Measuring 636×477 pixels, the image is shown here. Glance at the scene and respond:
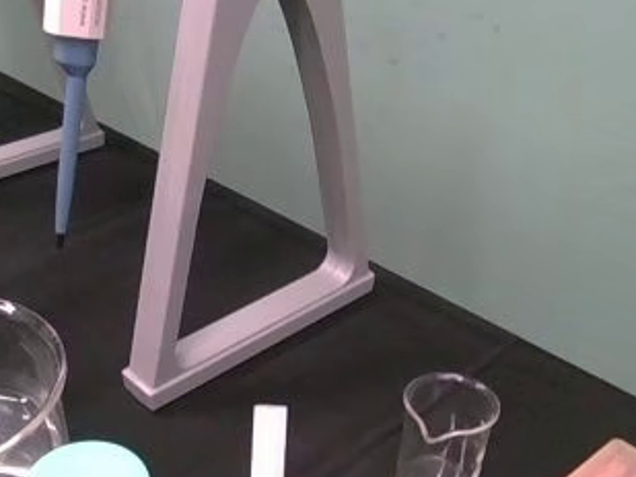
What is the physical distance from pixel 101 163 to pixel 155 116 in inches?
18.80

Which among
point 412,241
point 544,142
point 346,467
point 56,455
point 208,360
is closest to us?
point 56,455

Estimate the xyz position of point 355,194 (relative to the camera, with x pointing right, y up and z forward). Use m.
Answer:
(0.018, 0.023, 0.449)

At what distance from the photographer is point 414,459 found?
344mm

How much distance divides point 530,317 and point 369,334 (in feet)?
1.233

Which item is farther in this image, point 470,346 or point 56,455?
point 470,346

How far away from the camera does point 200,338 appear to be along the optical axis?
42.2 centimetres

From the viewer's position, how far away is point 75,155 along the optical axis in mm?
396

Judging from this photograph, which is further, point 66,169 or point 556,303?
point 556,303

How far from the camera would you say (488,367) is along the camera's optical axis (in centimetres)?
44.0

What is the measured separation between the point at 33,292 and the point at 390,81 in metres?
0.444

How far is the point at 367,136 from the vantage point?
0.850 m

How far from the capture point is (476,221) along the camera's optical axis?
795mm

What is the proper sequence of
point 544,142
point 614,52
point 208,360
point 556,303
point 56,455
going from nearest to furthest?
point 56,455 < point 208,360 < point 614,52 < point 544,142 < point 556,303

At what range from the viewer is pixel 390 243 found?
34.68 inches

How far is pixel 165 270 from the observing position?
0.368 metres

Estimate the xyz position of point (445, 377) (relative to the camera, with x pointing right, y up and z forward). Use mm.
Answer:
(55, -61, 359)

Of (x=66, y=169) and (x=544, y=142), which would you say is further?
(x=544, y=142)

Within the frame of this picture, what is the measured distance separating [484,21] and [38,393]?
554 millimetres

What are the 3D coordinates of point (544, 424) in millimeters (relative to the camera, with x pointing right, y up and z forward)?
(109, -91, 405)

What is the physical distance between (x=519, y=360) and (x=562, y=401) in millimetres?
35

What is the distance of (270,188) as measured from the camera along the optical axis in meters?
0.973

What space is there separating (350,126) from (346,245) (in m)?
0.079
